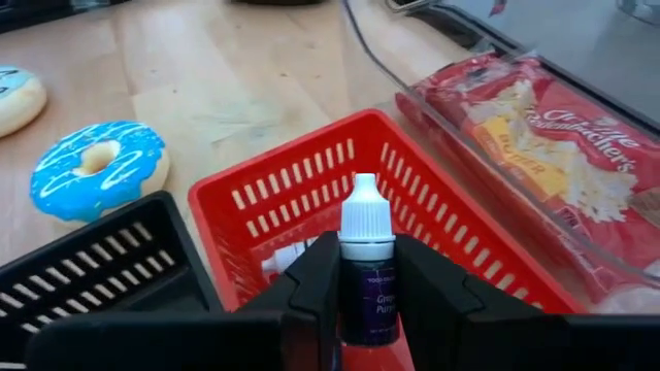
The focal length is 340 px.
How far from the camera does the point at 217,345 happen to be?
3.6cm

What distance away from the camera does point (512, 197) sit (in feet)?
0.59

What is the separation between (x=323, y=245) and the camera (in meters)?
0.09

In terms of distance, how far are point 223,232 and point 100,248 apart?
0.197 ft

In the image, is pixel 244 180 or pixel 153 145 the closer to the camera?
pixel 244 180

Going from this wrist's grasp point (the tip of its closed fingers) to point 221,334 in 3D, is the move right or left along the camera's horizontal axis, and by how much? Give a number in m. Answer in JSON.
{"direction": "left", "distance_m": 0.022}

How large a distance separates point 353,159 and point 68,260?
0.513 feet

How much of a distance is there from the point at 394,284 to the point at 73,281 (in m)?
0.16

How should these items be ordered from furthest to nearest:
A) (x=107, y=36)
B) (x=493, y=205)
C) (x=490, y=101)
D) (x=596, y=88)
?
(x=107, y=36) → (x=596, y=88) → (x=490, y=101) → (x=493, y=205)

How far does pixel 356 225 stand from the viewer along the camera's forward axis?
0.10 metres

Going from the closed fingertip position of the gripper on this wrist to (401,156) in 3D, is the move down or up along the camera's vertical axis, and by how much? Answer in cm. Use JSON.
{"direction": "up", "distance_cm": 3.6}

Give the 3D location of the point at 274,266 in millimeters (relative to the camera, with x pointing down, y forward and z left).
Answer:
(44, 186, 31)

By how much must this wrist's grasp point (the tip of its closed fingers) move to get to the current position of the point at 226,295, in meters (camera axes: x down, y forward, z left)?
(0.025, 0.024, 0.052)

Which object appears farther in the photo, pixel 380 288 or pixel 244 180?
pixel 244 180

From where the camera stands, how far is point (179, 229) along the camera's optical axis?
0.524 feet

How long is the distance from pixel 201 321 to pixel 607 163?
226 mm

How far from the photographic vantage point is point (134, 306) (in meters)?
0.18

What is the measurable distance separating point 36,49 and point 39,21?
64mm

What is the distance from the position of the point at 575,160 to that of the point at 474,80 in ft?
0.30

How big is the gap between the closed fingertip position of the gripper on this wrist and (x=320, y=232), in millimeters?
101

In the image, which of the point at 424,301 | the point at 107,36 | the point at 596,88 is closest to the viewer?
the point at 424,301

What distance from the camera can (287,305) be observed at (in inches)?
2.40

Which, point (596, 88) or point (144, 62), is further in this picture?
point (144, 62)

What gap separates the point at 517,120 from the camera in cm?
20.4

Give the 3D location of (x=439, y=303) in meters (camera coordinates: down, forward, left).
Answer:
(0.023, 0.067, -0.022)

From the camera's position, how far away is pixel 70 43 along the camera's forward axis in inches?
14.50

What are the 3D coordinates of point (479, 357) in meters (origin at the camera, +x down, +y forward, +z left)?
(0.027, 0.053, -0.024)
